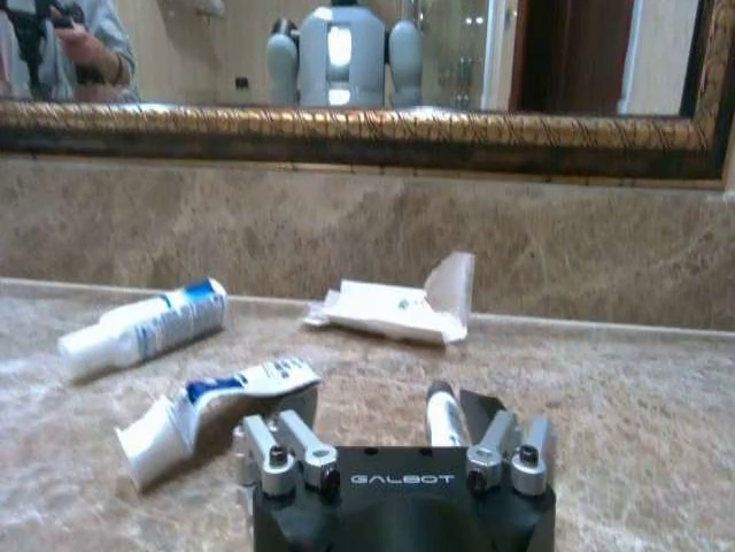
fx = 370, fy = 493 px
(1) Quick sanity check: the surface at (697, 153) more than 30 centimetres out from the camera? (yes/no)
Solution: Yes.
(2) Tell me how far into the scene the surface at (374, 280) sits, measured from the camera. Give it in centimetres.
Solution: Roughly 46.6 centimetres.
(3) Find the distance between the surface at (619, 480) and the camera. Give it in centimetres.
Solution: Roughly 23.0 centimetres.
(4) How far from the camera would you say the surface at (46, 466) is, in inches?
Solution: Roughly 9.0 inches.
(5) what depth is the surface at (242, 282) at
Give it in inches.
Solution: Roughly 19.1 inches.
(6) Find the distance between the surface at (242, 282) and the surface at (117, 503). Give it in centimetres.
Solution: Roughly 29.3 centimetres.
